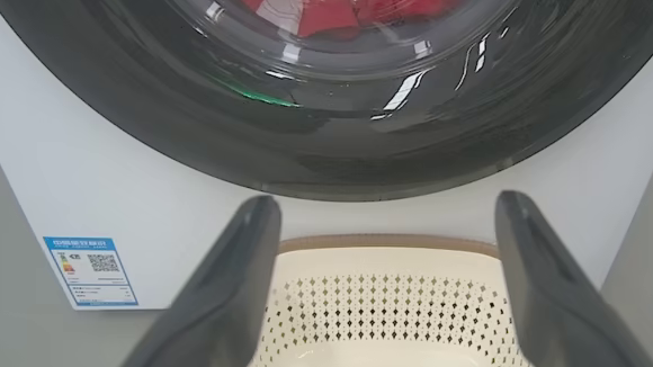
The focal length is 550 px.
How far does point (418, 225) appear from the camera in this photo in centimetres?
52.7

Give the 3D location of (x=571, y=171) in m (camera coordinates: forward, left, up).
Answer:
(0.472, -0.218, 0.010)

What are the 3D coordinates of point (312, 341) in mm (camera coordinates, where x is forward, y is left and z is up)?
(570, 13, -159)

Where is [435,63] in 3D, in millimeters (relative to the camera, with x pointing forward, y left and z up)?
(420, -85, 93)

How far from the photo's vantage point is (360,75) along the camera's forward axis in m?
0.429

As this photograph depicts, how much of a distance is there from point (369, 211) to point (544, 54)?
0.683 ft

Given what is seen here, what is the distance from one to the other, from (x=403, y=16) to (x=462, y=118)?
96 mm

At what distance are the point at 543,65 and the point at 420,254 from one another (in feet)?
0.732

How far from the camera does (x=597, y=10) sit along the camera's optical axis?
1.178 feet

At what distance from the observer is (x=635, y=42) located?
35.3 centimetres

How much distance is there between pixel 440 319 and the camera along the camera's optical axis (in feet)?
1.852

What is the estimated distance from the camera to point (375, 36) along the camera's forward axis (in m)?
0.434

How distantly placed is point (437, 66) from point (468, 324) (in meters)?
0.279

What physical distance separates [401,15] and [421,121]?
0.289 ft

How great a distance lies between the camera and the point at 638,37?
0.351 metres

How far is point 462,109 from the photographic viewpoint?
0.411 metres

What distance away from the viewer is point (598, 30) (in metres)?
0.362

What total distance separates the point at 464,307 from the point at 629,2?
0.333 metres
